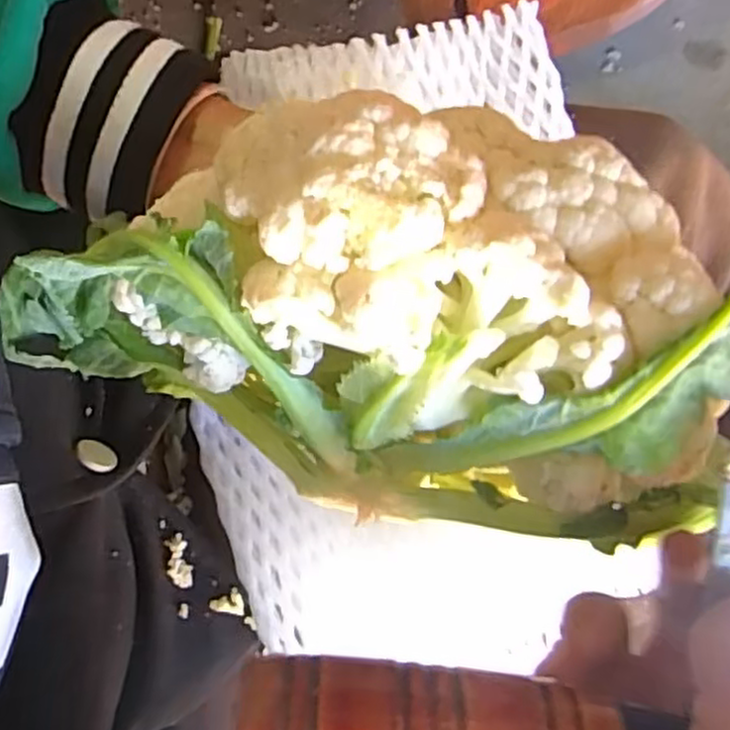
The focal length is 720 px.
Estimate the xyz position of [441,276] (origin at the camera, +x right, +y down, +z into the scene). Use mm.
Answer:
(18, -21, 170)

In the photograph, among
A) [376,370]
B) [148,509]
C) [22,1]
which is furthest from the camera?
[148,509]

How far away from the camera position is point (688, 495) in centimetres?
21.7

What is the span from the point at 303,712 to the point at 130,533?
6.47 inches

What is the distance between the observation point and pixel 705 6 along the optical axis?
816mm

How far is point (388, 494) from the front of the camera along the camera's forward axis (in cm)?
22.8

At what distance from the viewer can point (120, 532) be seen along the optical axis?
0.300 m

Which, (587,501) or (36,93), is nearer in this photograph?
(587,501)

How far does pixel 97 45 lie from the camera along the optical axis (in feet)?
0.854

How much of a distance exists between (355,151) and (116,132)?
5.55 inches

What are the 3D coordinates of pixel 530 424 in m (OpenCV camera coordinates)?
(0.041, 0.015, 0.182)

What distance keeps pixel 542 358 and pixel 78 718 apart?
9.35 inches

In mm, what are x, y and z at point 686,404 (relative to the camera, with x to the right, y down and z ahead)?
(76, 9, 171)

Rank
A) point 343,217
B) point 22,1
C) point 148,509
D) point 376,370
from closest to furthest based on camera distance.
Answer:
point 343,217 → point 376,370 → point 22,1 → point 148,509

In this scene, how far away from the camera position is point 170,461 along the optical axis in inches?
13.61

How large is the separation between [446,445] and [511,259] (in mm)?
61

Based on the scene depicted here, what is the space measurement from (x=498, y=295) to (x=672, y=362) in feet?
0.136

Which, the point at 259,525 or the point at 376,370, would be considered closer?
the point at 376,370

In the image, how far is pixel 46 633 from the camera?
0.264m

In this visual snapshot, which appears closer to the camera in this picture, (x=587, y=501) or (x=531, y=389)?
(x=531, y=389)

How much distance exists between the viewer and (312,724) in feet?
0.539

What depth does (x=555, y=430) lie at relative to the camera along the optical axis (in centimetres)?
18.1
